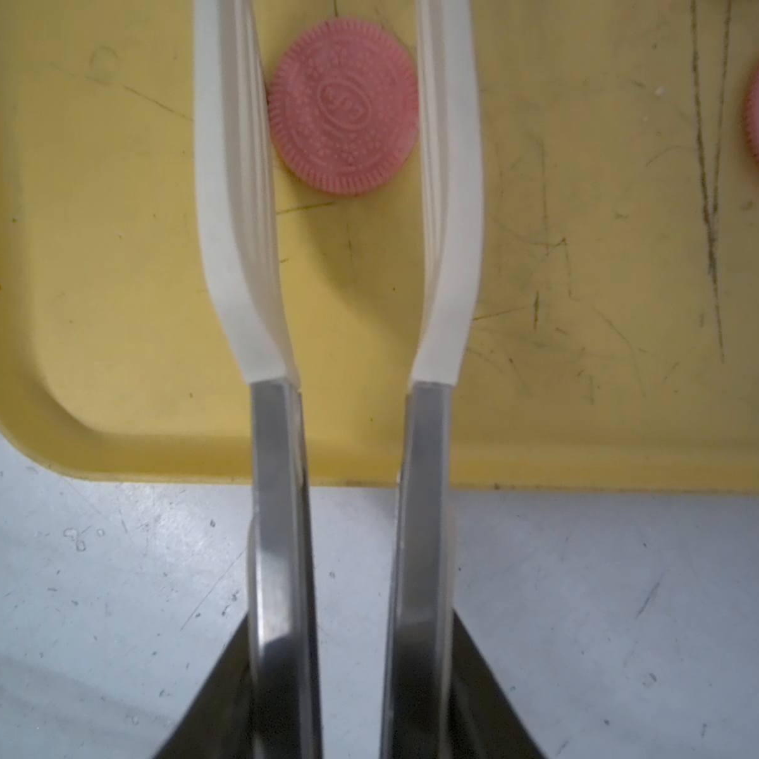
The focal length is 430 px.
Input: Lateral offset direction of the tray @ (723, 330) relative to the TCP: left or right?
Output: The tray @ (723, 330)? right.
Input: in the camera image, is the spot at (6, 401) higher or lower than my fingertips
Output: In the camera image, the spot at (6, 401) appears higher than the fingertips.
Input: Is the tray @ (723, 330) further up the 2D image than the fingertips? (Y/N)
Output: Y.
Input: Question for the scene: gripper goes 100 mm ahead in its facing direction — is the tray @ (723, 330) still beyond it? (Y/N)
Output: N
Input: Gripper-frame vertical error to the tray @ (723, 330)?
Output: 42 mm up in the wrist view.
